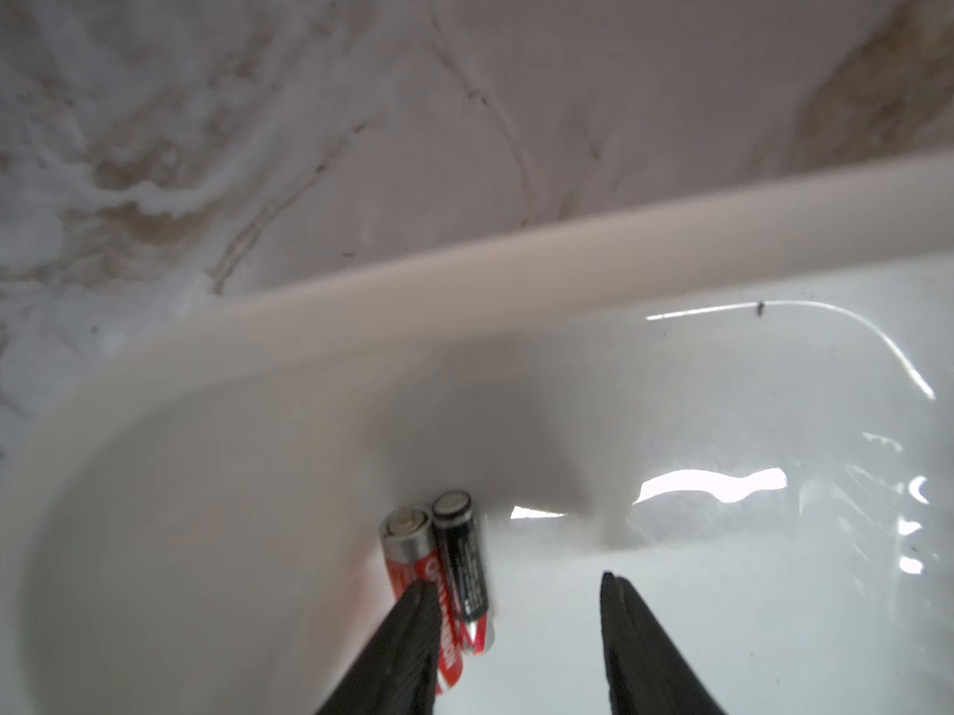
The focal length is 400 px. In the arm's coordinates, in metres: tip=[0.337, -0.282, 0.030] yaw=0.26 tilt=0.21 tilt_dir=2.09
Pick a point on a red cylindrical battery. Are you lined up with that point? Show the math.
Red cylindrical battery: pixel (411, 552)
Going straight down, the gripper lands at: (526, 551)
Gap right in the image ≈ -0.030 m
Gap up in the image ≈ 0.006 m
Image right, in the arm's axes = (cos(yaw), sin(yaw)) = (cos(0.26), sin(0.26)) = (0.966, 0.257)
Image up, in the arm's axes = (-sin(yaw), cos(yaw)) = (-0.257, 0.966)
Move = gap right × image right + gap up × image up = -0.030 × (0.966, 0.257) + 0.006 × (-0.257, 0.966) = (-0.031, -0.002) m
Goal = tip + move = (0.337, -0.282) + (-0.031, -0.002) = (0.306, -0.284) m
Length of the move = √((-0.031)² + (-0.002)²) = 0.031 m
Lined up (within 0.02 m)? 0.031 ≥ 0.02, so no
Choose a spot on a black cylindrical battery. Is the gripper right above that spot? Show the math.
Black cylindrical battery: pixel (464, 556)
Going straight down, the gripper lands at: (526, 551)
Gap right in the image ≈ -0.016 m
Gap up in the image ≈ 0.003 m
Image right, in the arm's axes = (cos(yaw), sin(yaw)) = (cos(0.26), sin(0.26)) = (0.966, 0.257)
Image up, in the arm's axes = (-sin(yaw), cos(yaw)) = (-0.257, 0.966)
Move = gap right × image right + gap up × image up = -0.016 × (0.966, 0.257) + 0.003 × (-0.257, 0.966) = (-0.016, -0.001) m
Goal = tip + move = (0.337, -0.282) + (-0.016, -0.001) = (0.321, -0.283) m
Length of the move = √((-0.016)² + (-0.001)²) = 0.016 m
Lined up (within 0.02 m)? 0.016 < 0.02, so yes
